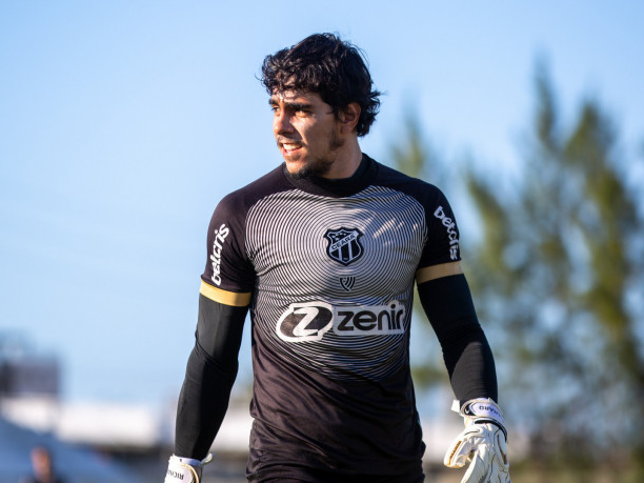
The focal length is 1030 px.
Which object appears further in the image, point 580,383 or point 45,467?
point 580,383

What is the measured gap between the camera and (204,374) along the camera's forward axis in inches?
155

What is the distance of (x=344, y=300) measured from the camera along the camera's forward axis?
12.4ft

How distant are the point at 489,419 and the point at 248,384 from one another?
118ft

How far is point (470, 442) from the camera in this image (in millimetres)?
3545

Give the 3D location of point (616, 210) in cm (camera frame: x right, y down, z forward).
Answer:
(975, -101, 3421)

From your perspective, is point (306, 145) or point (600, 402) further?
point (600, 402)

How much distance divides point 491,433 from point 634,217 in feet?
106

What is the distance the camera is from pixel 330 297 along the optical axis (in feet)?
12.4

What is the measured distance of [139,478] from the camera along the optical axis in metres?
51.3

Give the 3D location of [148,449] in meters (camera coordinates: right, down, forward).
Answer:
(-9.05, 10.89, 53.74)

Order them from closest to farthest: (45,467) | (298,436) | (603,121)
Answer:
(298,436) → (45,467) → (603,121)

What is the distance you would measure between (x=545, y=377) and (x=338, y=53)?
32.8 meters

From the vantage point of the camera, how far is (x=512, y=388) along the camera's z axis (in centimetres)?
3471

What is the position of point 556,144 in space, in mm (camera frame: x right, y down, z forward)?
(7925, -3277, 34910)

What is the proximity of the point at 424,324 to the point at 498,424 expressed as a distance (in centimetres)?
2796

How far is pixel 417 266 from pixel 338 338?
1.55ft

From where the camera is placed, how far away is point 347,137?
4.09 meters

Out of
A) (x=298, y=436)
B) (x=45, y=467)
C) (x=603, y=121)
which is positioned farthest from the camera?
(x=603, y=121)

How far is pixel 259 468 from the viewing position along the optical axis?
3752 mm

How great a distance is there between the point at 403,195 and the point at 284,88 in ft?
2.05

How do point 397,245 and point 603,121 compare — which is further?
point 603,121

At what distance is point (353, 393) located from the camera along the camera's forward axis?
3747 millimetres
